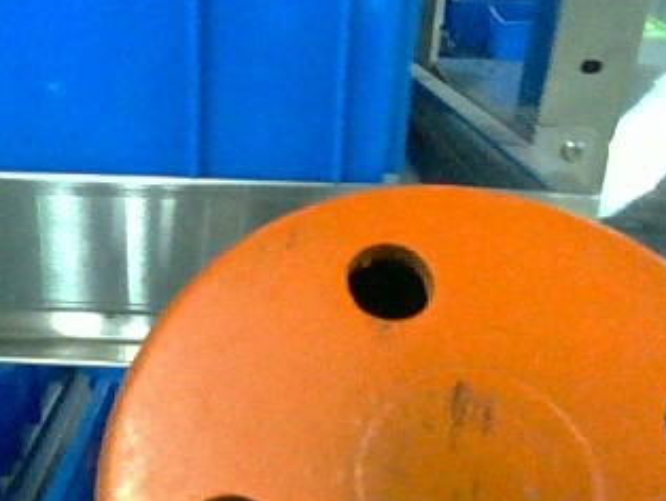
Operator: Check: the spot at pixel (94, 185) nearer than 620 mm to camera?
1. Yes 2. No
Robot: 1. Yes
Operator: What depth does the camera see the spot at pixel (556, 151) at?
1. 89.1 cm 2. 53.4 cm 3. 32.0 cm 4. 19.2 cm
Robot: 2. 53.4 cm
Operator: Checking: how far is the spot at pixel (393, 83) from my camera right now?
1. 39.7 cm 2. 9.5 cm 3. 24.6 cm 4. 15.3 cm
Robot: 1. 39.7 cm
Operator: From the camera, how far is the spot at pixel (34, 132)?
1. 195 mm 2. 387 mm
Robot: 2. 387 mm
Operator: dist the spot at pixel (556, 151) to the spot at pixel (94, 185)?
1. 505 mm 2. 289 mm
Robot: 2. 289 mm
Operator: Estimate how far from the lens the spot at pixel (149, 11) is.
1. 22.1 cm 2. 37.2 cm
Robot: 2. 37.2 cm
